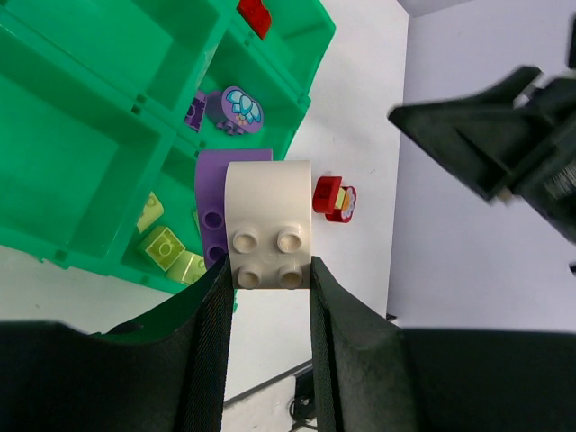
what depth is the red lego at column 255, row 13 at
0.402 m.

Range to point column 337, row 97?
0.584 m.

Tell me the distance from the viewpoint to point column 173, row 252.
0.350 m.

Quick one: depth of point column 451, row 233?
0.757 m.

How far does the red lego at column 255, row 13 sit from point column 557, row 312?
0.716 m.

